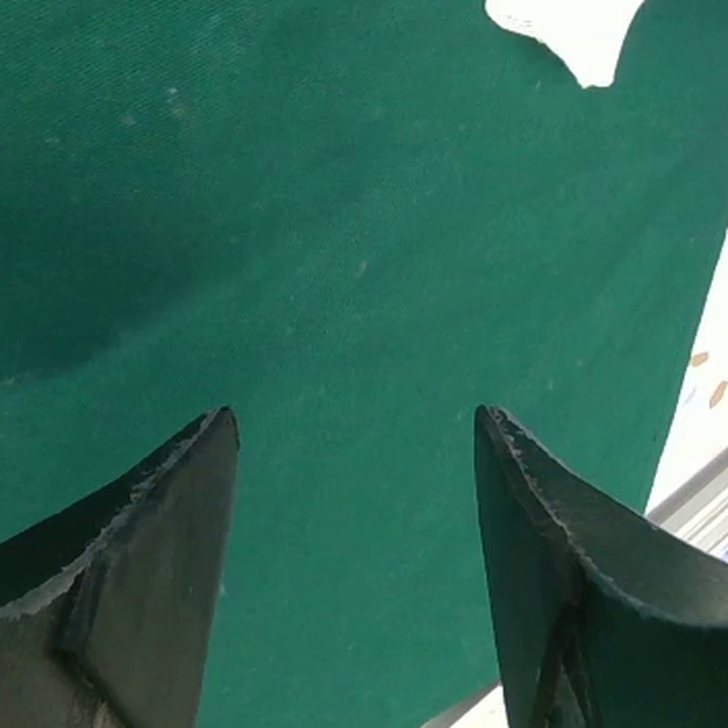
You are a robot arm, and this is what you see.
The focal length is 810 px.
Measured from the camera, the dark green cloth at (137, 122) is 0.151 metres away.
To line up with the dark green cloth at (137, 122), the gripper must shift left.
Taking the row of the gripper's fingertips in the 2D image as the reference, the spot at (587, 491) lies below it.
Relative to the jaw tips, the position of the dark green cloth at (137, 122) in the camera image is higher.
